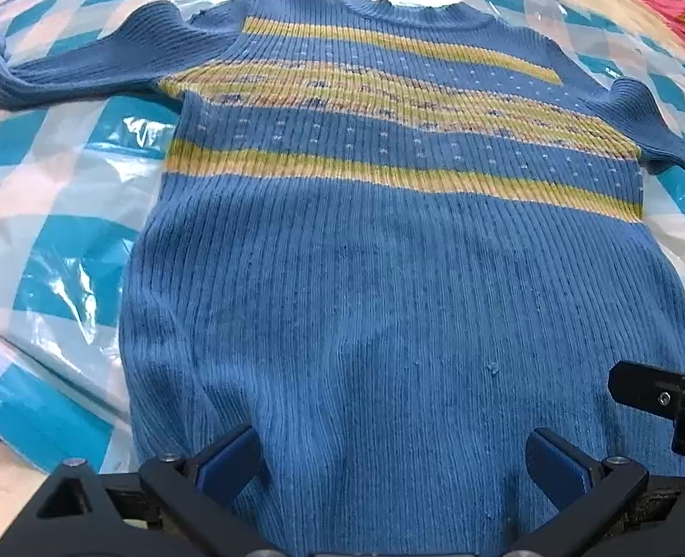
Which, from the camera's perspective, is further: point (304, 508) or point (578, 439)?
point (578, 439)

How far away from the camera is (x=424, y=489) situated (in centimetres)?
14.9

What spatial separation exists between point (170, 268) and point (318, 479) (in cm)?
11.5

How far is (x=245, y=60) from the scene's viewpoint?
0.281 m

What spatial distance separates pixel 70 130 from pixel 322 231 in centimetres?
18.8

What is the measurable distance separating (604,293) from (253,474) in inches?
7.87

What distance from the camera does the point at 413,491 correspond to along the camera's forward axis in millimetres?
148

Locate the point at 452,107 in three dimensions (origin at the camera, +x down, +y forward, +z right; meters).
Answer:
(-0.126, 0.294, 0.076)

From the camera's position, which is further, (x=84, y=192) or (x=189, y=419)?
(x=84, y=192)

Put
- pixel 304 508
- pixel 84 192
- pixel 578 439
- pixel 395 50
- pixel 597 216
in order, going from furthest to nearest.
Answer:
pixel 395 50 > pixel 597 216 > pixel 84 192 > pixel 578 439 > pixel 304 508

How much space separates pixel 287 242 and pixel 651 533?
189 millimetres

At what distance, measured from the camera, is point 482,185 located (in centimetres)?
24.6

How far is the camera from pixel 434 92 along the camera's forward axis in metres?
0.300

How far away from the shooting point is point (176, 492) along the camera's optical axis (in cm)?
7.7

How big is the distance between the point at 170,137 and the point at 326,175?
0.100m

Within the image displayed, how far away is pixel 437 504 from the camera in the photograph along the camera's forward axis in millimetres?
146

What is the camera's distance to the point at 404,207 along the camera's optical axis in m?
0.229

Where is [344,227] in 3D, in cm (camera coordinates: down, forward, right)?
(-2.5, 21.6, 0.1)

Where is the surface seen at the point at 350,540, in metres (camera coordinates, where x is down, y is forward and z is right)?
(0.093, 0.137, 0.001)

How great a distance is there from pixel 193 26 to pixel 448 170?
227mm

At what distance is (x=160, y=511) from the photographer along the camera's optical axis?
76 mm

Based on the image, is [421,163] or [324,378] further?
[421,163]

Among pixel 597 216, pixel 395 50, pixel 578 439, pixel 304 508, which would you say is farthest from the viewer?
pixel 395 50
